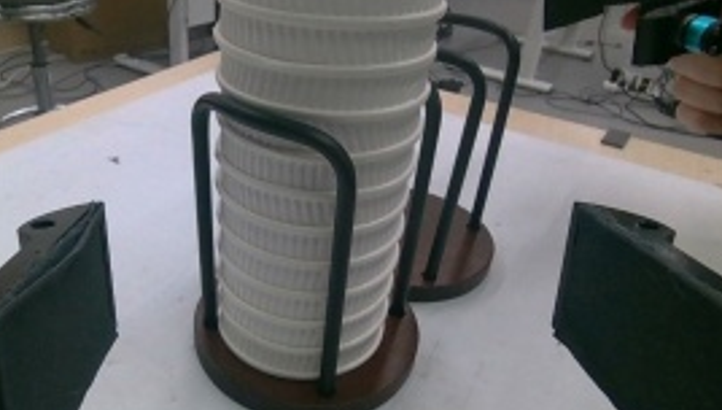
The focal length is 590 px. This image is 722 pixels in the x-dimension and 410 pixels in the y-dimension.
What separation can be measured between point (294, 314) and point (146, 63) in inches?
95.33

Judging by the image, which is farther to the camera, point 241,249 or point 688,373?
point 241,249

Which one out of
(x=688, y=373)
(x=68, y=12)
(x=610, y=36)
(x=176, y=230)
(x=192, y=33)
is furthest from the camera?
(x=610, y=36)

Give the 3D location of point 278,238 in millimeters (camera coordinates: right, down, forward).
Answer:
(-30, 12, 208)

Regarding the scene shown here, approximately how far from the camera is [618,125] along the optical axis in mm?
2461

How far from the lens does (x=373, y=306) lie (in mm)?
242

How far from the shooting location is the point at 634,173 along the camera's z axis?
499 millimetres

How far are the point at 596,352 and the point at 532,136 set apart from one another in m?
0.478

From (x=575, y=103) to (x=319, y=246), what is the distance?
2.622 meters

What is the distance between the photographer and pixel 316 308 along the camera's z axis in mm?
223

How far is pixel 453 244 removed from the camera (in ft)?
1.156

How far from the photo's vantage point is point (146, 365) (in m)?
0.252

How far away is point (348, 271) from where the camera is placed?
20.7 centimetres

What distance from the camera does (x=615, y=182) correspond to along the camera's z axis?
0.480m

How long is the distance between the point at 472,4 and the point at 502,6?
18.5 centimetres

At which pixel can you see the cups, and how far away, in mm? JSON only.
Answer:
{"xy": [319, 176], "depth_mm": 195}

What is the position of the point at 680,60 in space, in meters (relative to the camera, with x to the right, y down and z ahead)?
(0.181, -0.082, 0.365)

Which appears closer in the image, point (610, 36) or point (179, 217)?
point (179, 217)
